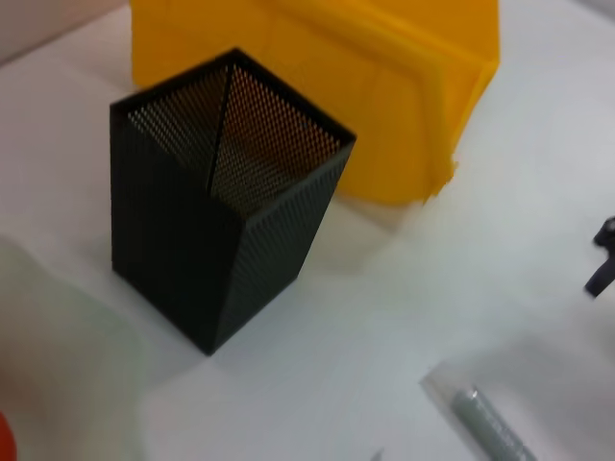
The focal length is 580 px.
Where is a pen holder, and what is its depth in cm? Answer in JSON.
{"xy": [216, 230], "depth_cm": 22.0}
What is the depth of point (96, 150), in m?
0.35
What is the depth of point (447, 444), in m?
0.29
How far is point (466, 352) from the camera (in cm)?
32.6
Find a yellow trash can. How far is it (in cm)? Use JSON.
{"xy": [365, 86], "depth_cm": 31.2}
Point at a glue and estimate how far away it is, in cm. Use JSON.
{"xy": [491, 423], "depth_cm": 29.2}
